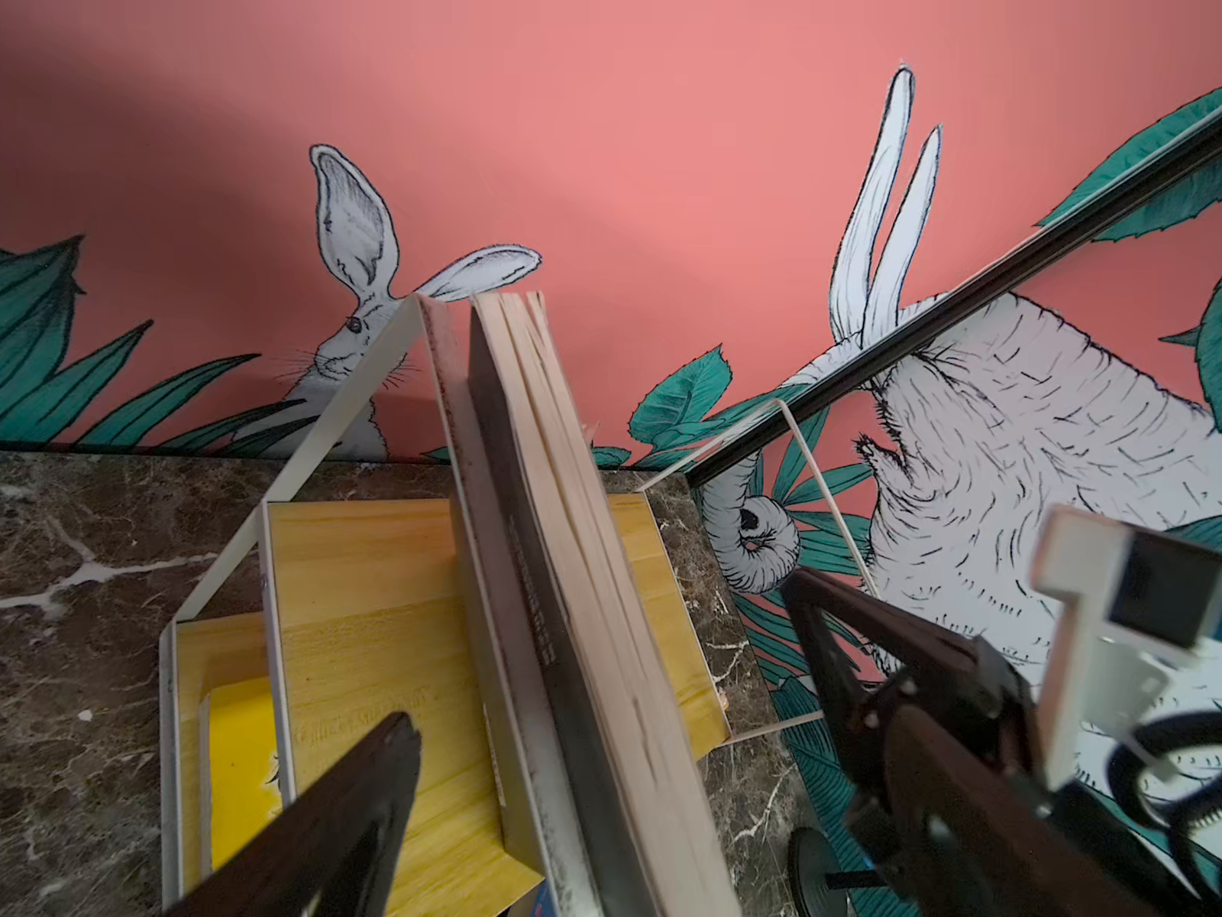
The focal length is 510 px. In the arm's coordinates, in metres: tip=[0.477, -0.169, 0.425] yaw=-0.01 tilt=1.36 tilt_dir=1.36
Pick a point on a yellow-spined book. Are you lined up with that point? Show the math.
Yellow-spined book: at (237, 714)
Where the gripper would land if lowered straight down: (624, 746)
Error right in the picture ≈ -0.027 m
Error up in the picture ≈ 0.090 m
Picture right, in the arm's axes = (cos(yaw), sin(yaw)) = (cos(-0.01), sin(-0.01)) = (1.000, -0.010)
Picture up, in the arm's axes = (-sin(yaw), cos(yaw)) = (0.010, 1.000)
Move = error right × picture right + error up × picture up = -0.027 × (1.000, -0.010) + 0.090 × (0.010, 1.000) = (-0.026, 0.090) m
Target = tip + move = (0.477, -0.169) + (-0.026, 0.090) = (0.451, -0.079) m
Distance to move = √((-0.026)² + 0.090²) = 0.094 m
Lined up (within 0.02 m)? 0.094 ≥ 0.02, so no
